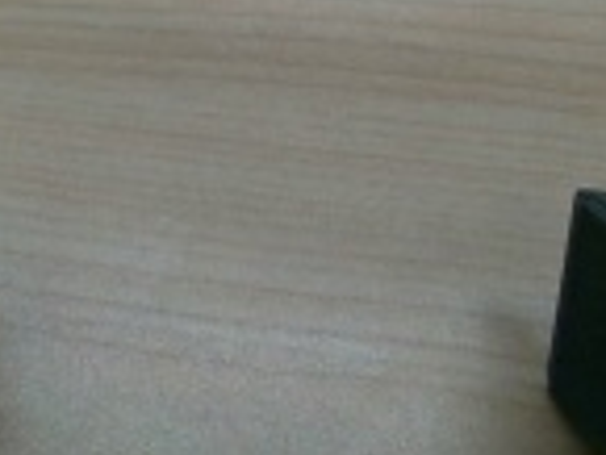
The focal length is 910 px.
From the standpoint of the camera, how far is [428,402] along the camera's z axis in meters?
0.107

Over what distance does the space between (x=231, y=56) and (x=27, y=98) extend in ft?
0.095

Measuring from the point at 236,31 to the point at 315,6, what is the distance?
0.013 metres

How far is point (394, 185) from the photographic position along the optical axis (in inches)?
4.71

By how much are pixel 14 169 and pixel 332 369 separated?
0.156 ft

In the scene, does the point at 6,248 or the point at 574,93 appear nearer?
the point at 6,248

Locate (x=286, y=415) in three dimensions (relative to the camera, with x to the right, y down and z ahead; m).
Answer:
(-0.002, 0.021, 0.104)

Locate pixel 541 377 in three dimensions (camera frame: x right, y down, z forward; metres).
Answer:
(0.027, 0.017, 0.110)

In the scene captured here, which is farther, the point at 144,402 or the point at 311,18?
the point at 311,18

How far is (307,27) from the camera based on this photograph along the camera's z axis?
0.130 metres

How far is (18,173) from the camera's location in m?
0.114

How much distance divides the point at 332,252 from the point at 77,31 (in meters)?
0.048

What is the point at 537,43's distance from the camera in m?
0.133

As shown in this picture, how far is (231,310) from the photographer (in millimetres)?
109

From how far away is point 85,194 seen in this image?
0.114 meters

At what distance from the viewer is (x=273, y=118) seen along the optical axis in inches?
4.81

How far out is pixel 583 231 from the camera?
89 mm

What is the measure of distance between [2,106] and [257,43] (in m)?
0.037

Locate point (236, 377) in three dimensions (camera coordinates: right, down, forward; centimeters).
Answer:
(-0.8, 1.7, 10.5)

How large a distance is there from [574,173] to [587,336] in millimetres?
39
